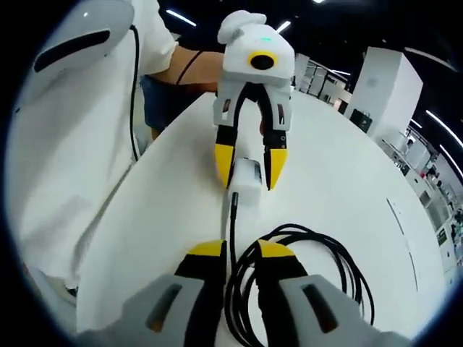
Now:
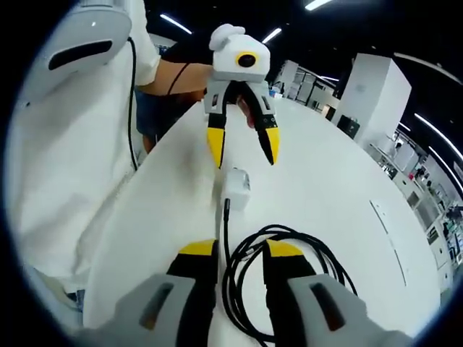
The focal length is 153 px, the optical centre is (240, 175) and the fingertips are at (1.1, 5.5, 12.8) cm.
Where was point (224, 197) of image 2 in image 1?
[232, 191]
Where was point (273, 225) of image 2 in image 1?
[287, 225]
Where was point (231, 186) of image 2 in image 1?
[239, 177]
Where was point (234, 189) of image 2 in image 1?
[243, 182]
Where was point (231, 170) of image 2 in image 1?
[240, 160]
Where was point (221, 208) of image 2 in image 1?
[228, 204]
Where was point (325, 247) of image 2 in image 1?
[344, 249]
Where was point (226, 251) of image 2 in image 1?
[231, 252]
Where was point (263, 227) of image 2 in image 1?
[277, 227]
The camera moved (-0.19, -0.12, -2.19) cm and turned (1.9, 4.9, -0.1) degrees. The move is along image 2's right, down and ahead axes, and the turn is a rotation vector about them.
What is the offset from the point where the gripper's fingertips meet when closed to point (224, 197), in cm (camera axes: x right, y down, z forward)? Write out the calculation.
In image 1: (232, 191)
Lens distortion: small
Without the rotation = (232, 191) rotated by (-1.9, -4.9, 0.1) degrees = (219, 196)
Parallax in x = 219 - 224 = -5 px, too small to triangulate
Depth ≈ 19.3 cm
Right of the camera = (x - centre x) · depth / focal length = (224 - 240) · 19.3 / 153 = -2.0 cm
Down from the camera = (y - centre y) · depth / focal length = (197 - 175) · 19.3 / 153 = 2.8 cm
From the fingertips = (right, down, depth) - fingertips = (-2.0, 2.8, 19.3) - (1.1, 5.5, 12.8) = (-3.1, -2.7, 6.5) cm
Between the fingers? no
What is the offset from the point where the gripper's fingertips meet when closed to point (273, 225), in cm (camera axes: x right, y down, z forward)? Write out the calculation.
In image 1: (287, 225)
Lens distortion: small
Without the rotation = (287, 225) rotated by (-1.9, -4.9, 0.1) degrees = (273, 230)
Parallax in y = 230 - 225 = 5 px, too small to triangulate
Depth ≈ 19.0 cm
Right of the camera ≈ 4.3 cm
Down from the camera ≈ 6.6 cm
From the fingertips = (right, down, depth) - fingertips = (4.3, 6.6, 19.0) - (1.1, 5.5, 12.8) = (3.2, 1.1, 6.2) cm
Between the fingers? no
